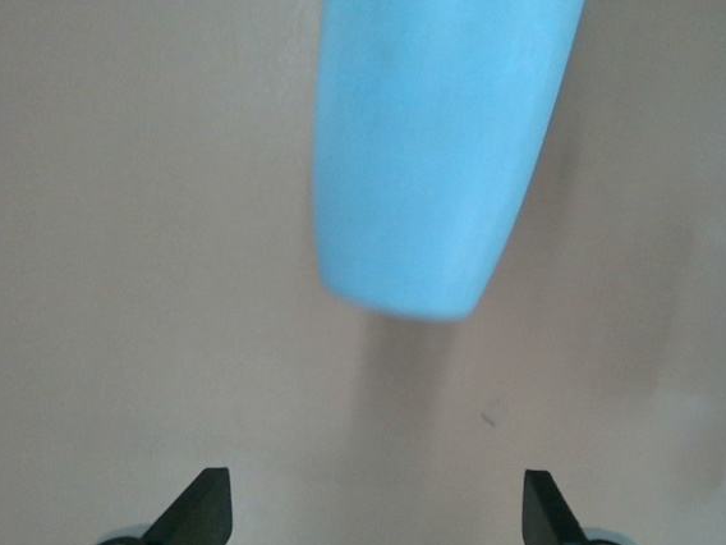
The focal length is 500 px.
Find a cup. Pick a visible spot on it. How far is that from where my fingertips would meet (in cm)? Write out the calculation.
Where the fingertips would meet: pixel (376, 500), depth: about 16.4 cm
Cup: pixel (436, 154), depth: about 18.5 cm
Forward = object depth - fingertip depth = 18.5 - 16.4 = 2.1 cm
Right of the fingertips: about 2.1 cm
Down from the fingertips: about -12.1 cm
Distance = sqrt(forward^2 + right^2 + down^2) = sqrt(2.1^2 + 2.1^2 + (-12.1)^2) = 12.5 cm
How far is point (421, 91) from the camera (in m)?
0.179
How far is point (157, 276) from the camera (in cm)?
43.3
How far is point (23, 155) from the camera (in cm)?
40.6
